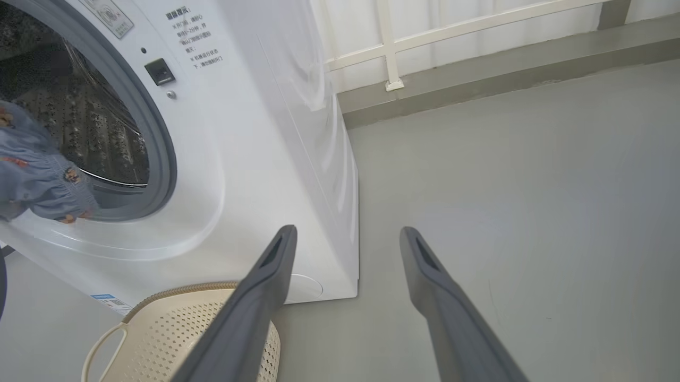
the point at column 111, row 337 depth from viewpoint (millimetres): 432
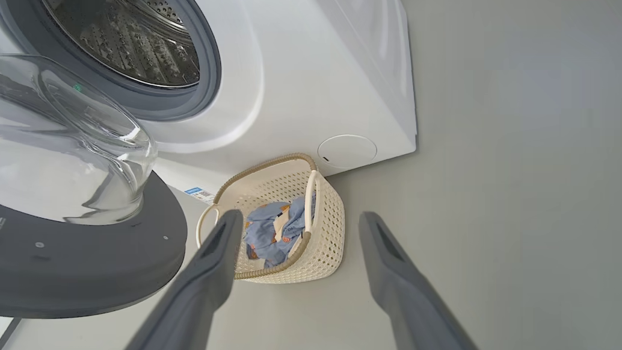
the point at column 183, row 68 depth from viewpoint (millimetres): 584
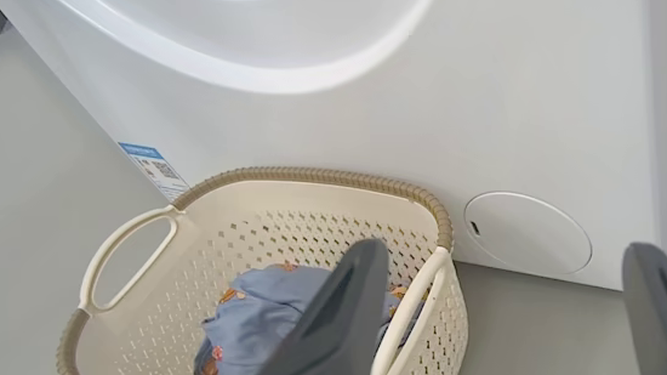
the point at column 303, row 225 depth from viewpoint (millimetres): 575
